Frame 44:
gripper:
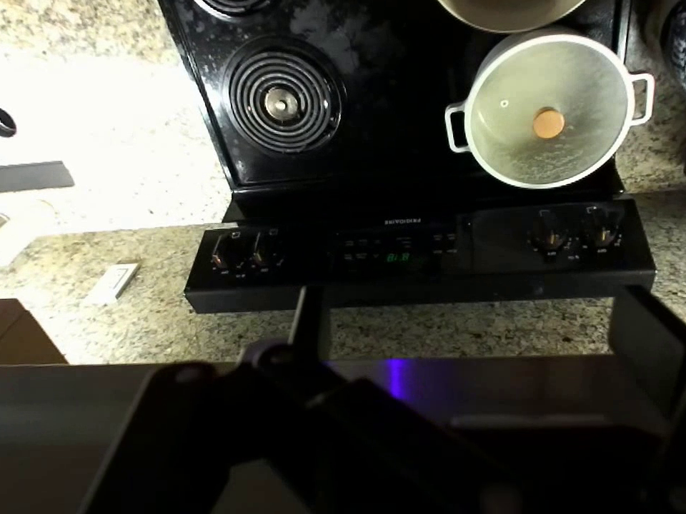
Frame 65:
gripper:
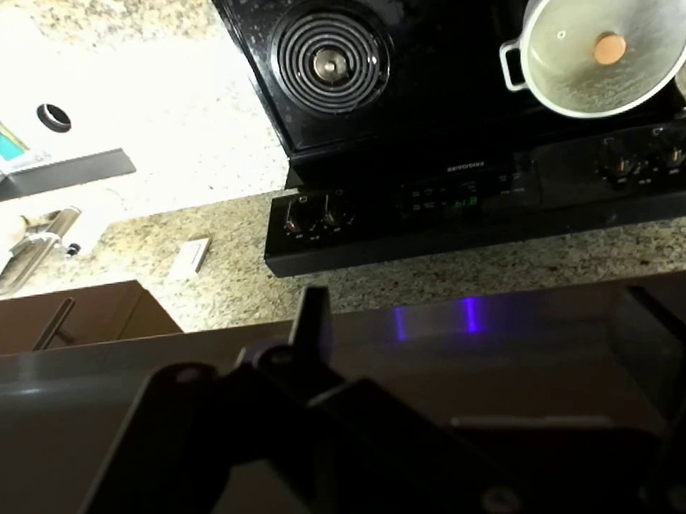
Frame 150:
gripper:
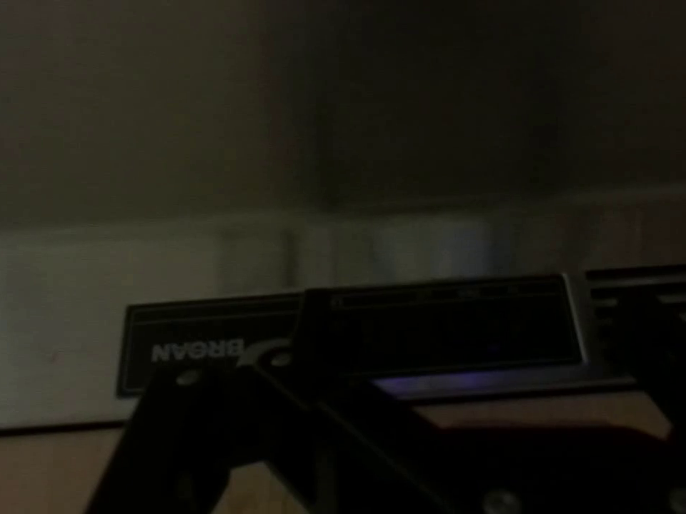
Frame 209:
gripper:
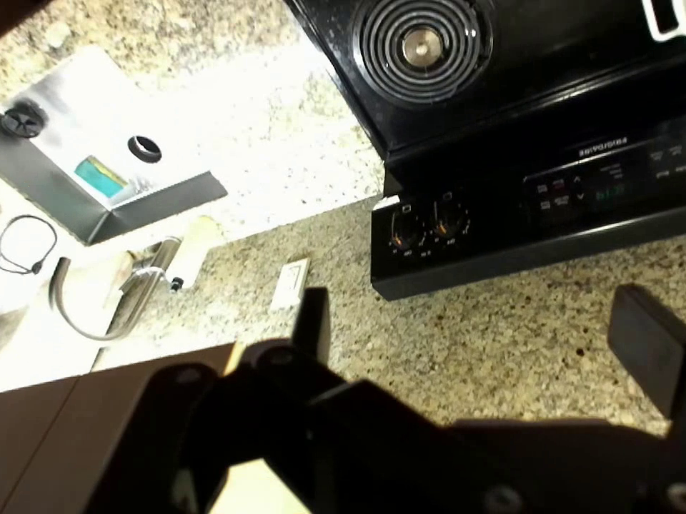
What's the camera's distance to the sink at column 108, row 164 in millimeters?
1434
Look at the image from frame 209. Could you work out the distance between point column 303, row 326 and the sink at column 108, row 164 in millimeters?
1461
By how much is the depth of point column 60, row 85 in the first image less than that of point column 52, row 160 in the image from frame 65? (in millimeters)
391
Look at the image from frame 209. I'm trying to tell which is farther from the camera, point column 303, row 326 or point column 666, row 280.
point column 666, row 280
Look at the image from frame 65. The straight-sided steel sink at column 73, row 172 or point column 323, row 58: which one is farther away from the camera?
straight-sided steel sink at column 73, row 172
